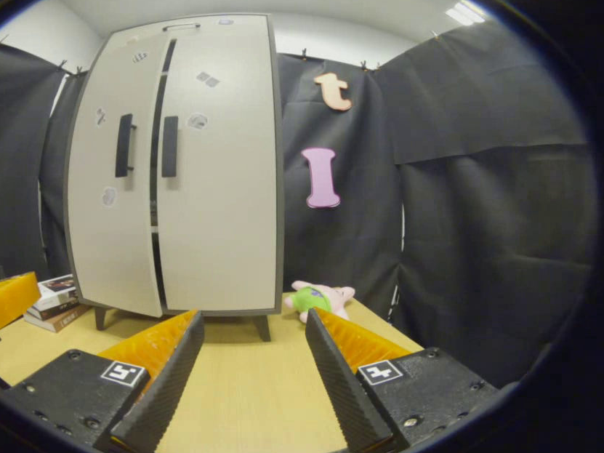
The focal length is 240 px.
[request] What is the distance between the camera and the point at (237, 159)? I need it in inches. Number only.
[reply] 17.3
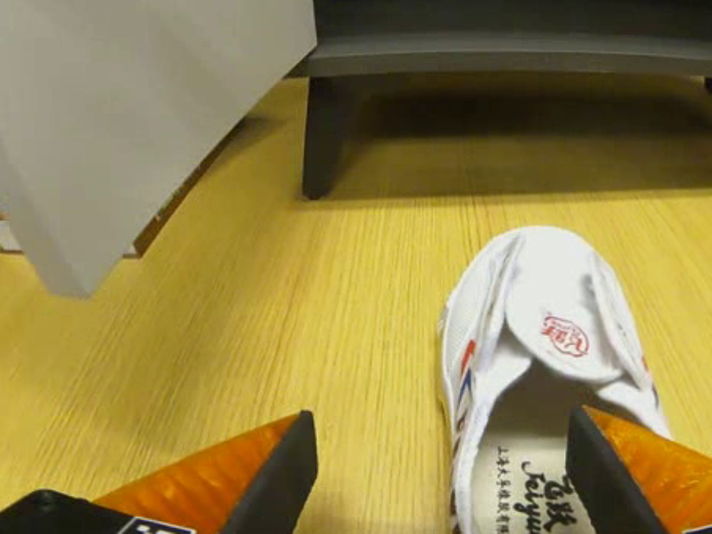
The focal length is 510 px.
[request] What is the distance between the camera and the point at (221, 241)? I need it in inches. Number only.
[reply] 14.0
